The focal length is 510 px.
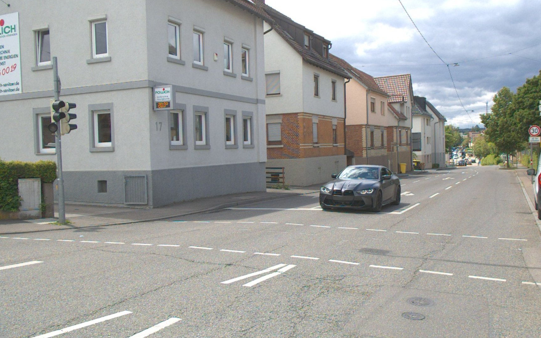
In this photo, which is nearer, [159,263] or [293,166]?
[159,263]

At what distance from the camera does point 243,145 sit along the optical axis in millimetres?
23832

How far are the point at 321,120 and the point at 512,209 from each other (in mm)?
18746

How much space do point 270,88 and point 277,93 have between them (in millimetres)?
613

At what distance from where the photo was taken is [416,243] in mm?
9720

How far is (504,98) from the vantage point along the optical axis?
73142 millimetres

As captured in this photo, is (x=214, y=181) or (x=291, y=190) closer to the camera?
(x=214, y=181)

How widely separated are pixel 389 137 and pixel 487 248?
49.2m

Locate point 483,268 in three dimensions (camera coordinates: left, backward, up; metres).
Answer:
(-3.14, -7.52, -1.40)

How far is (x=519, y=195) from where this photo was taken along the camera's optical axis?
21.8 m

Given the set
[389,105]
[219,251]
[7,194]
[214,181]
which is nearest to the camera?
[219,251]

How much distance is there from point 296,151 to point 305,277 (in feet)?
80.8

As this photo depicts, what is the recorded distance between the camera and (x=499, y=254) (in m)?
8.53

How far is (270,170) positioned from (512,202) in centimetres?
1604

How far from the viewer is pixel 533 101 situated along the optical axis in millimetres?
43630

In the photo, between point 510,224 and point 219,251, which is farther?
point 510,224

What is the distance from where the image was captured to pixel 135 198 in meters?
18.0

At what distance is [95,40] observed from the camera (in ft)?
61.3

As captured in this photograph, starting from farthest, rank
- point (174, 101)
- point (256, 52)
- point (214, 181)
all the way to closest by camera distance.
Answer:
point (256, 52)
point (214, 181)
point (174, 101)

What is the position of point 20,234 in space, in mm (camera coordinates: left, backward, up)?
(6056, -12346, -1515)

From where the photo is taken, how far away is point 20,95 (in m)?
20.2

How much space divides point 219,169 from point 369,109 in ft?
88.0

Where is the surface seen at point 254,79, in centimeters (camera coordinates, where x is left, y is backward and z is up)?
(78, -2498, 421)
